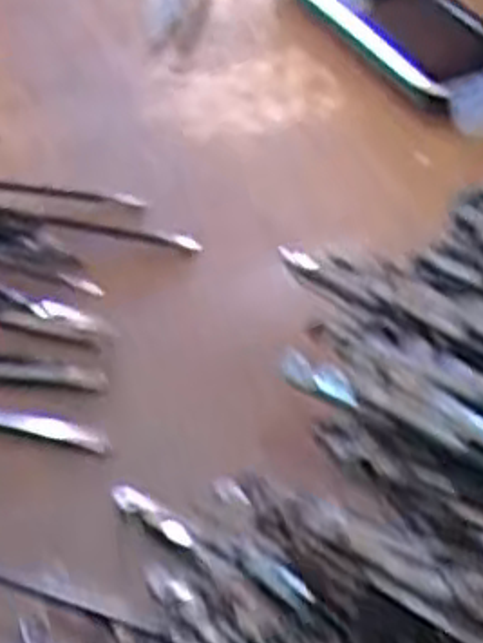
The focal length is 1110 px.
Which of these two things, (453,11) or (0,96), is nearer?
(0,96)

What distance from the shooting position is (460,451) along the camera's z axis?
0.796 ft

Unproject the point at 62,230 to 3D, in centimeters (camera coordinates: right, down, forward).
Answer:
(-6.1, -3.1, 37.4)

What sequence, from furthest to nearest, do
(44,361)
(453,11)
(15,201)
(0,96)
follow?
(453,11)
(0,96)
(15,201)
(44,361)

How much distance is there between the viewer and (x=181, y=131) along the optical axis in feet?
1.442

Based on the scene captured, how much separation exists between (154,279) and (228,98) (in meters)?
0.113

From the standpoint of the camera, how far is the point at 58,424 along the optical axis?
320 mm

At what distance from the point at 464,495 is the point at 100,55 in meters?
0.276

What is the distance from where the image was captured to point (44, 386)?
1.096 ft

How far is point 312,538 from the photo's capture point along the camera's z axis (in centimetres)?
24.1

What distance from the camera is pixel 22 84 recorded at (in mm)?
437

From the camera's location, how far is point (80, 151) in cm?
42.8

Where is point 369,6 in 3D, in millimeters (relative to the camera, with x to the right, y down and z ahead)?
(56, -137, 483)

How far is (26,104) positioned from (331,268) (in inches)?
7.68

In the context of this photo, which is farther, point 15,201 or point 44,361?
point 15,201

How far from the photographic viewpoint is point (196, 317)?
34.9 cm

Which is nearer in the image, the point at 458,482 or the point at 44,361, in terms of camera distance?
the point at 458,482

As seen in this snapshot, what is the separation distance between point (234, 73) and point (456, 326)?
0.734 feet

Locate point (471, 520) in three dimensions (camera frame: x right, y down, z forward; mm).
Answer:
(49, 43, 240)

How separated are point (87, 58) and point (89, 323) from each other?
148 mm

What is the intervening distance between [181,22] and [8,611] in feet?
0.952

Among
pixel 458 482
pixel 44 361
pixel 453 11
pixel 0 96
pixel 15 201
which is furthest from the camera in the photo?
pixel 453 11

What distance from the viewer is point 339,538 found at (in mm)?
240
